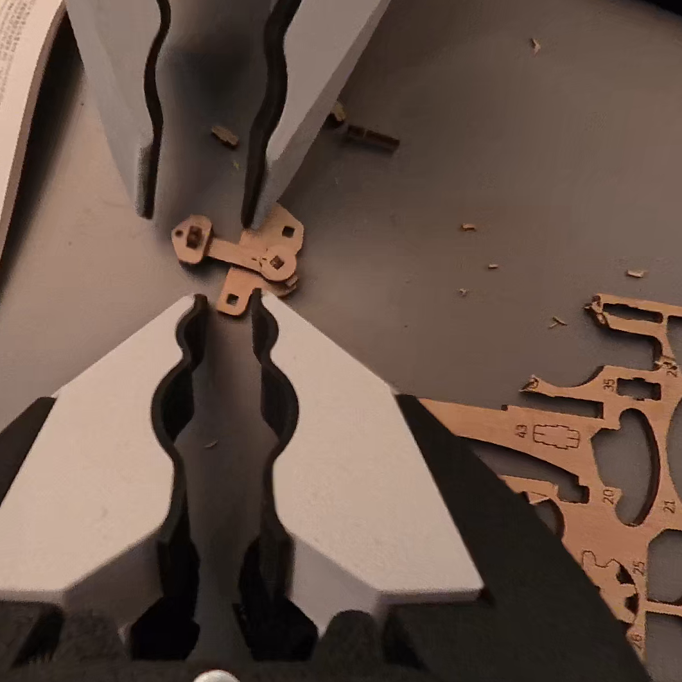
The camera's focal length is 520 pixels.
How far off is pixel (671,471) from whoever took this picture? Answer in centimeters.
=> 16.9
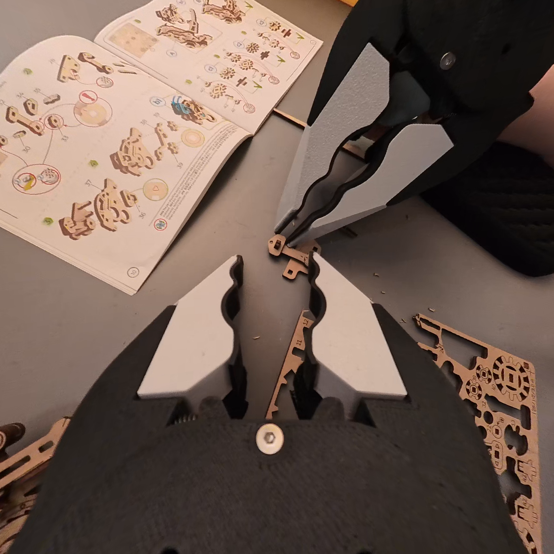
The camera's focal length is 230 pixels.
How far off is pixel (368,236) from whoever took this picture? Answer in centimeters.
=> 18.5
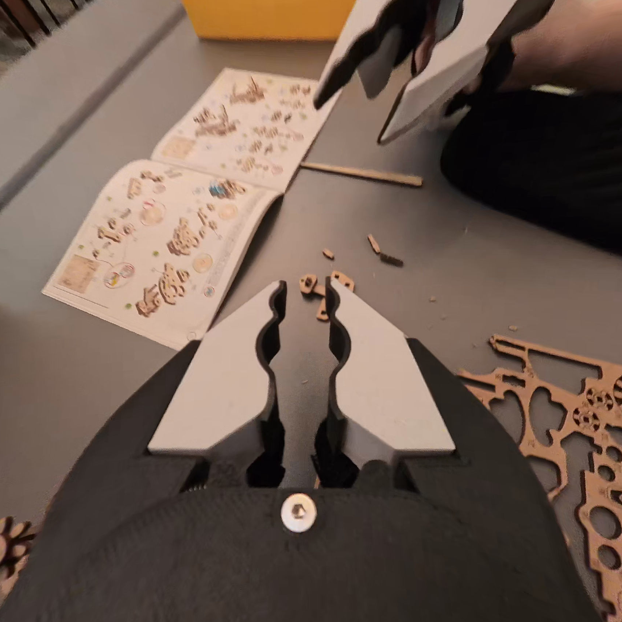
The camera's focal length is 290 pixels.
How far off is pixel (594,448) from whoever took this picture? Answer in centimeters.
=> 15.7
